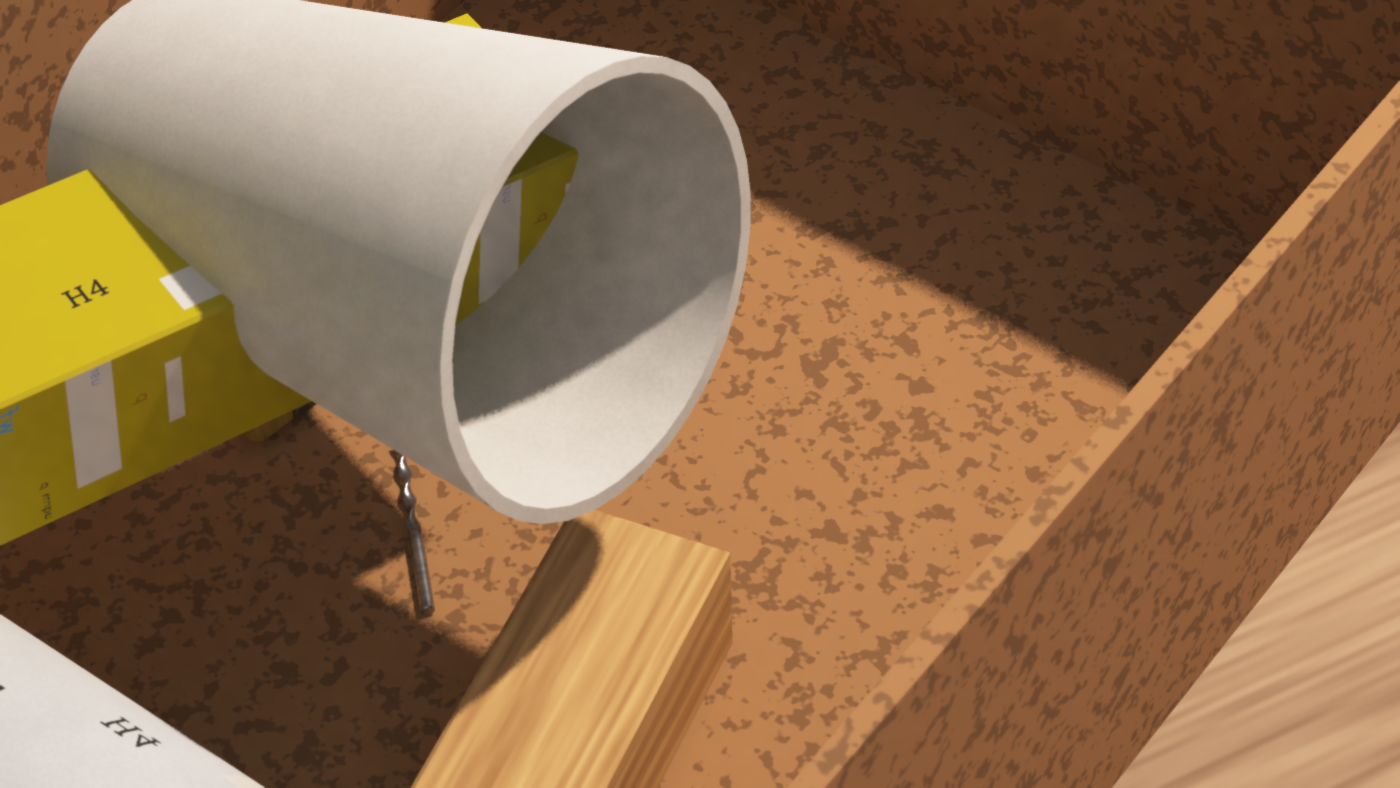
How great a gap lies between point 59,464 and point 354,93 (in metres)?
0.088

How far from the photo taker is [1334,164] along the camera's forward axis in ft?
1.897

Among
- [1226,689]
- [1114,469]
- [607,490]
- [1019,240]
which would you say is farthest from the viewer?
[1019,240]

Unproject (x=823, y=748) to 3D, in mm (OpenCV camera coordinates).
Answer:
(19, 56, 495)

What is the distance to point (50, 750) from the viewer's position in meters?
0.550

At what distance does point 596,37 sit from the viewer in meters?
0.779

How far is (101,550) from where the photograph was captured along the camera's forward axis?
0.675 meters

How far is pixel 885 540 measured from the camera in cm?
67.2

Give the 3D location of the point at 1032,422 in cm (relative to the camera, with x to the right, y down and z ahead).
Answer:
(7.3, 0.6, 69.3)

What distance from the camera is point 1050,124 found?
2.449 feet

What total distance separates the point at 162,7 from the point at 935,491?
196mm

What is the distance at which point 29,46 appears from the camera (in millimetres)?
659

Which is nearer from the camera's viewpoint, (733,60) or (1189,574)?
(1189,574)

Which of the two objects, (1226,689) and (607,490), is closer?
(607,490)

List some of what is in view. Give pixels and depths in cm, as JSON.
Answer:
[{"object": "cup", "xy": [389, 205], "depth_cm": 54.5}]

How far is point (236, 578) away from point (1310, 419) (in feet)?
0.743

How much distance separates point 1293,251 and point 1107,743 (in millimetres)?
108

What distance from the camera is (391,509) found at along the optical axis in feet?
2.233
